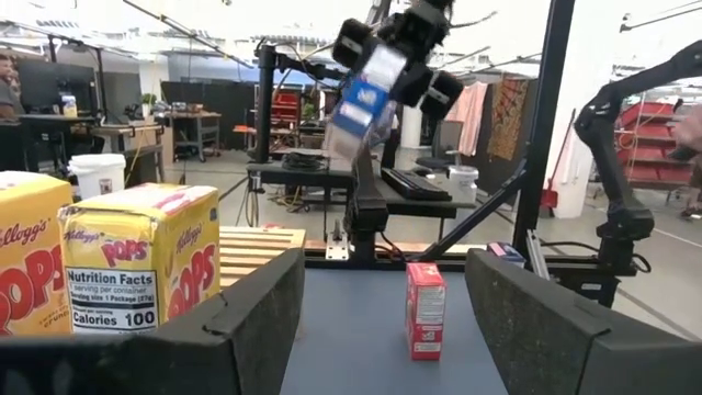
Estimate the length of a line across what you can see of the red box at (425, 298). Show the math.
Real span ≈ 13.2 cm
Opposite edges: (423, 359), (427, 264)
Span in the image = √((427 − 423)² + (359 − 264)²) = 95 px
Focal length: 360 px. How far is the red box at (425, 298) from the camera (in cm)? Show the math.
Depth = focal length × real span ÷ span in the image = 360 × 13.2 ÷ 95 = 50.0 cm
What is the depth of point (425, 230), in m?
3.237
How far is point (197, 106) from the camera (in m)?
5.297
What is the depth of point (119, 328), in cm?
14.1
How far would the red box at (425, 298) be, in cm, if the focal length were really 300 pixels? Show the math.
Depth = focal length × real span ÷ span in the image = 300 × 13.2 ÷ 95 = 41.7 cm
